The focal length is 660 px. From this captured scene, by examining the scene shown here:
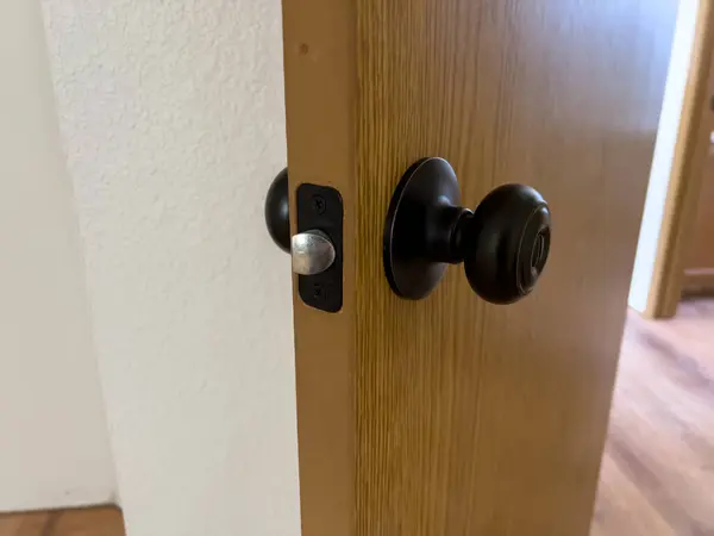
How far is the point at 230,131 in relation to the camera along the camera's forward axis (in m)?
0.64

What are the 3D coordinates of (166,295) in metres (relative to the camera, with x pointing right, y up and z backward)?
(-0.20, -0.03, -0.71)

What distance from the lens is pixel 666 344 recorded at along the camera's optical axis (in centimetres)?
213

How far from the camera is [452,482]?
17.3 inches

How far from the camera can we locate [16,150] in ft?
3.31

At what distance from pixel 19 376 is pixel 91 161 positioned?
0.65 meters

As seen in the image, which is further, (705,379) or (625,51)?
(705,379)

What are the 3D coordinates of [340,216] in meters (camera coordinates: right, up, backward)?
(-0.01, 0.02, -0.29)

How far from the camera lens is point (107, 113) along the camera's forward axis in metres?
0.64

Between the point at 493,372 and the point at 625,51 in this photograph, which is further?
the point at 625,51

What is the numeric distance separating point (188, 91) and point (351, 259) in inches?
15.7

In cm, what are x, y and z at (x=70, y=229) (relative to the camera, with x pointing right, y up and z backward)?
(-45, 6, -105)

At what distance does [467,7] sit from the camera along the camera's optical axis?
33 centimetres

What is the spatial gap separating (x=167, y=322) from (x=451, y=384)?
1.36 ft

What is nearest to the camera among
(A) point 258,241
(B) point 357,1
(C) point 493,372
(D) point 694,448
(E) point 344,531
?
(B) point 357,1

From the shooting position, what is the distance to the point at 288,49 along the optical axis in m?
0.28

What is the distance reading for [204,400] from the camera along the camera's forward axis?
2.49 feet

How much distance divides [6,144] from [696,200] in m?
1.99

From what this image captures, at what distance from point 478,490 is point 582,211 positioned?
0.78 ft

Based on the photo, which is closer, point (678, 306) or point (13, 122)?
point (13, 122)

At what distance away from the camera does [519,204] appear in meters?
0.34

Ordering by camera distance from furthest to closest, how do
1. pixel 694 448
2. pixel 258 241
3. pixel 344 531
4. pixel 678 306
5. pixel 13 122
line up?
pixel 678 306, pixel 694 448, pixel 13 122, pixel 258 241, pixel 344 531

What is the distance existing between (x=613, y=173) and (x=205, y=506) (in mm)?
603
